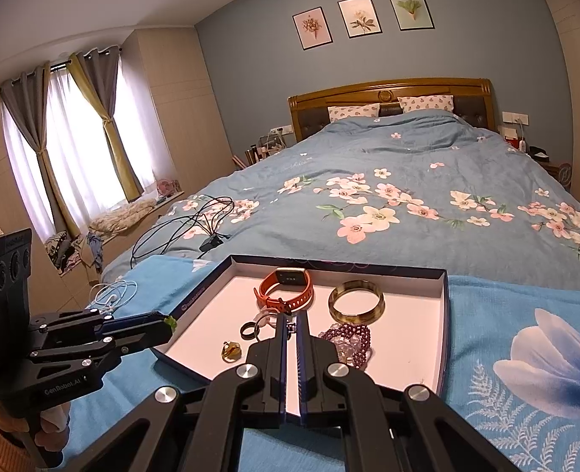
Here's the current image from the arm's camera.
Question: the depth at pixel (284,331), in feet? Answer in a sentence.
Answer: The camera is separated from pixel (284,331) by 0.3 ft.

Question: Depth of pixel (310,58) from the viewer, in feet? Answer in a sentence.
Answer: From the lens, pixel (310,58) is about 6.6 ft away.

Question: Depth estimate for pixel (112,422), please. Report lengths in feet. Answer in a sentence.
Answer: The camera sees pixel (112,422) at a depth of 0.6 ft.

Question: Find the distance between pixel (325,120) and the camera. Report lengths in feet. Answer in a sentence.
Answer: The estimated depth of pixel (325,120) from the camera is 7.0 ft.

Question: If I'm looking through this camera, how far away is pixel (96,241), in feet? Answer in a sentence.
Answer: The camera sees pixel (96,241) at a depth of 5.7 ft.

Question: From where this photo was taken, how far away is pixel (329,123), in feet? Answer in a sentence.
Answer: The camera is separated from pixel (329,123) by 6.9 ft.

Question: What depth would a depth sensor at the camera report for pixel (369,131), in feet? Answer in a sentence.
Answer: Looking through the camera, pixel (369,131) is about 5.4 ft away.

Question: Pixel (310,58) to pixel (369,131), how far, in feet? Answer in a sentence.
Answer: The estimated distance from pixel (369,131) to pixel (310,58) is 3.4 ft.

